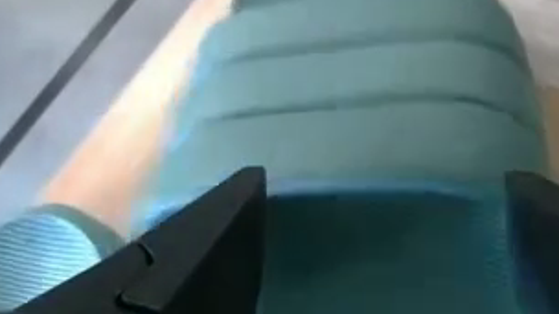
The camera's distance to pixel <554, 188> comes out to 9 cm.
In camera coordinates, pixel <491, 191> has a depth of 11 cm.
Relative to the camera, pixel <22, 129> sits at a depth of 192 cm.
Pixel <276, 180> has a depth from the camera of 12 cm.
Along the camera's viewing axis, pixel <162, 246> is 7 cm out.
The direct distance between pixel <72, 57> and pixel <554, 188> works out to 203 cm.
